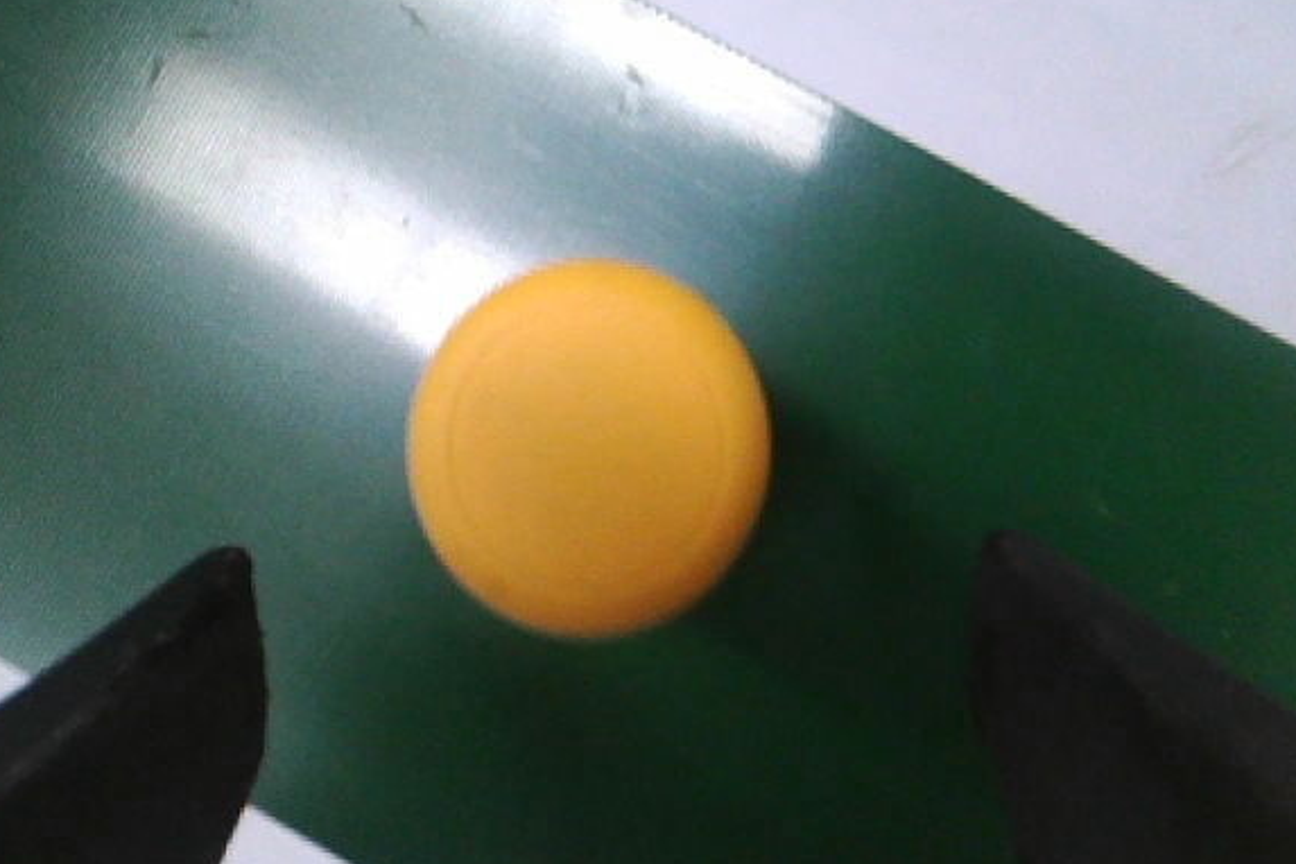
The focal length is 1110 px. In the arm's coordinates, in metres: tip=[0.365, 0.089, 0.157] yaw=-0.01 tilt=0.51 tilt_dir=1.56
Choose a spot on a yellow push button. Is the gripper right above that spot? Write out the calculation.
Yellow push button: pixel (591, 428)
Spot straight below the gripper: (640, 628)
Offset right in the image ≈ -0.004 m
Offset up in the image ≈ 0.021 m
Image right, in the arm's axes = (cos(yaw), sin(yaw)) = (cos(-0.01), sin(-0.01)) = (1.000, -0.010)
Image up, in the arm's axes = (-sin(yaw), cos(yaw)) = (0.010, 1.000)
Move = offset right · image right + offset up · image up = -0.004 · (1.000, -0.010) + 0.021 · (0.010, 1.000) = (-0.004, 0.021) m
New position = tip + move = (0.365, 0.089) + (-0.004, 0.021) = (0.361, 0.110) m
Distance to move = √((-0.004)² + 0.021²) = 0.021 m
Lined up (within 0.02 m)? 0.021 ≥ 0.02, so no
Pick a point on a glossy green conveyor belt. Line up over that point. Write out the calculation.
Glossy green conveyor belt: pixel (240, 105)
Spot straight below the gripper: (640, 628)
Offset right in the image ≈ -0.067 m
Offset up in the image ≈ 0.082 m
Image right, in the arm's axes = (cos(yaw), sin(yaw)) = (cos(-0.01), sin(-0.01)) = (1.000, -0.010)
Image up, in the arm's axes = (-sin(yaw), cos(yaw)) = (0.010, 1.000)
Move = offset right · image right + offset up · image up = -0.067 · (1.000, -0.010) + 0.082 · (0.010, 1.000) = (-0.066, 0.083) m
New position = tip + move = (0.365, 0.089) + (-0.066, 0.083) = (0.299, 0.172) m
Distance to move = √((-0.066)² + 0.083²) = 0.106 m
Lined up to begin with (within 0.02 m)? 0.106 ≥ 0.02, so no
